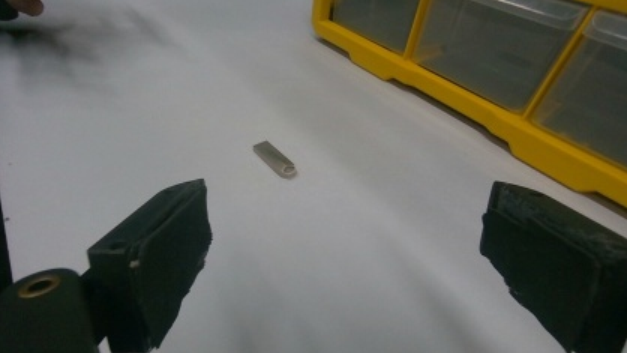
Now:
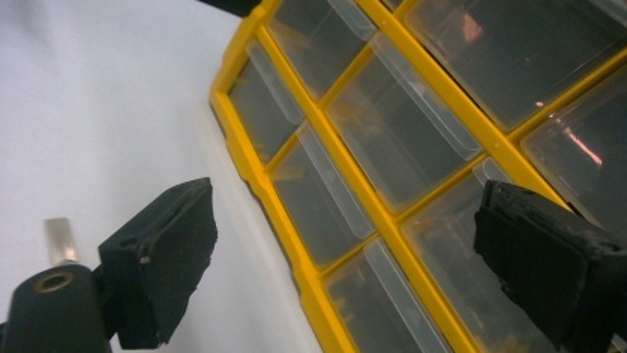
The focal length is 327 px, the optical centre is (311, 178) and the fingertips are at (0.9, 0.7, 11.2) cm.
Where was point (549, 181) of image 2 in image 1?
out of view
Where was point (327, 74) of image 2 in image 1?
out of view
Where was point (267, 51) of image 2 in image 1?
out of view
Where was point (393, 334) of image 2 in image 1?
out of view
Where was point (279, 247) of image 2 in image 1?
[457, 118]
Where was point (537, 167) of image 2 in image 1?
out of view
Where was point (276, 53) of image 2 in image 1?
out of view
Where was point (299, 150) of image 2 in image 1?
[430, 21]
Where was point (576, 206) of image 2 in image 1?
out of view
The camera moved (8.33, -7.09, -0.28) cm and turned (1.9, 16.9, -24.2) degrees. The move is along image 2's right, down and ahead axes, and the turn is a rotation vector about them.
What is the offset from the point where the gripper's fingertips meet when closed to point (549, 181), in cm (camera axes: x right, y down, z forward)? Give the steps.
Same point in image 1: out of view, so can't triangulate
Depth ≈ 18.4 cm
Right of the camera ≈ 13.6 cm
Down from the camera ≈ 0.2 cm
Offset = (right, down, depth) - fingertips = (13.6, 0.2, 18.4) - (0.9, 0.7, 11.2) = (12.7, -0.5, 7.2) cm
Between the fingers? no
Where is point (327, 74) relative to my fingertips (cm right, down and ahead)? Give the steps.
Same point in image 1: out of view, so can't triangulate
Depth ≈ 28.4 cm
Right of the camera = (x - centre x) × depth / focal length = (327 - 311) × 28.4 / 327 = 1.4 cm
Down from the camera = (y - centre y) × depth / focal length = (74 - 178) × 28.4 / 327 = -9.0 cm
Offset = (right, down, depth) - fingertips = (1.4, -9.0, 28.4) - (0.9, 0.7, 11.2) = (0.5, -9.7, 17.2) cm
Between the fingers? no
